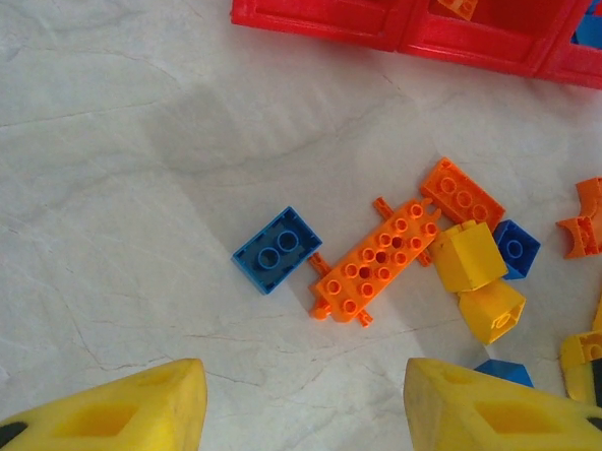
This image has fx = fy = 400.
Question: Camera distance of the surface at (x=278, y=373), in mm? Just the number.
Answer: 251

Question: Camera distance of the two-stud blue brick at pixel (x=278, y=251), in mm? Just the number.
Answer: 250

Question: Camera distance of the orange plate at pixel (x=376, y=264), in mm? Just the number.
Answer: 264

Question: Camera distance of the surface at (x=549, y=245), in mm? Just the number.
Answer: 324

Question: Camera distance of the surface at (x=192, y=50), in mm? Just the number.
Answer: 282

Question: Camera distance of the surface at (x=143, y=364), in mm? Just the number.
Answer: 234

